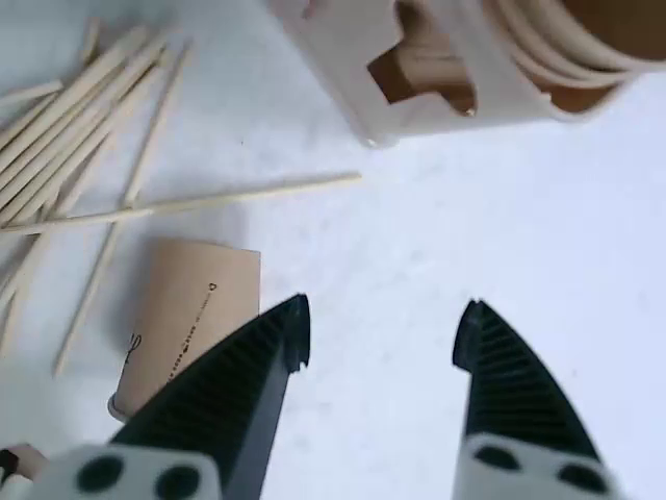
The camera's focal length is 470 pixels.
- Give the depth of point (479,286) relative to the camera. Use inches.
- 13.0 inches.
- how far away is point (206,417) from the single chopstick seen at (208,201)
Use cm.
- 19.8 centimeters.
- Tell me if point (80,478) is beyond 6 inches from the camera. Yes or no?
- No.
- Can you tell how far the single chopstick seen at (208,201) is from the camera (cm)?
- 27.2 centimeters.
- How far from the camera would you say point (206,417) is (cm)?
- 8.8 centimeters.
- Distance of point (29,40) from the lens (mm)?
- 239 millimeters.
